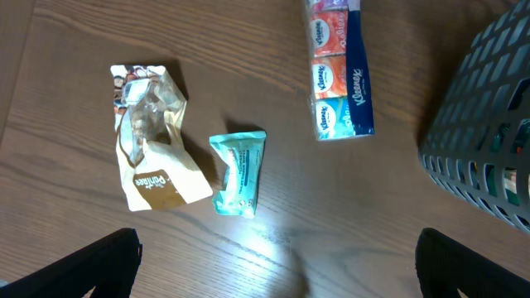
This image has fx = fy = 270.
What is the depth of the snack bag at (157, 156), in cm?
41.2
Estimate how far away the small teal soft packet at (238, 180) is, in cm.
38.7
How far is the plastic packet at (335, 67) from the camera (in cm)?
33.9
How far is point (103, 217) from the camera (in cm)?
44.3
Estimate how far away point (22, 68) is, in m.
0.447
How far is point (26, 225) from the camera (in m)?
0.459
